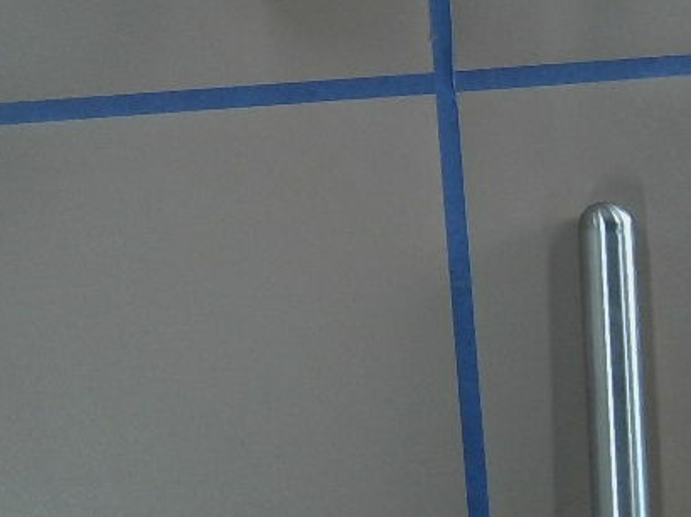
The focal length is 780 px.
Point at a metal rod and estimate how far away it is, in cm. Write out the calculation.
Position in the image: (612, 314)
Endpoints: (589, 378), (643, 376)
Span in the image = sqrt((643 - 589)**2 + (378 - 376)**2) = 54 px
True span ~ 2.4 cm
Distance = focal length * true span / span in the image = 780 * 2.4 / 54 = 34.7 cm
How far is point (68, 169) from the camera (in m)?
0.350
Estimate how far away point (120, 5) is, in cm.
35.2
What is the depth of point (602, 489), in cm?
35.6
